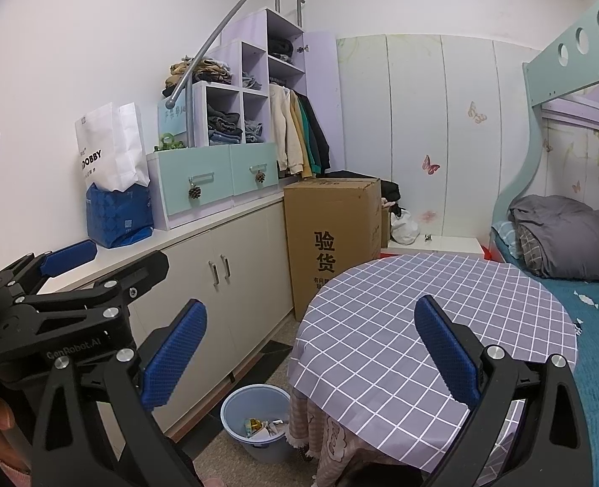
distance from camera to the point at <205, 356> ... 0.95 meters
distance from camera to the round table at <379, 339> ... 0.40 meters
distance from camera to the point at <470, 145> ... 1.36 meters
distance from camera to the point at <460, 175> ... 1.47 meters
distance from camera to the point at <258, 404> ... 0.83 meters
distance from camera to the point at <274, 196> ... 1.36 meters
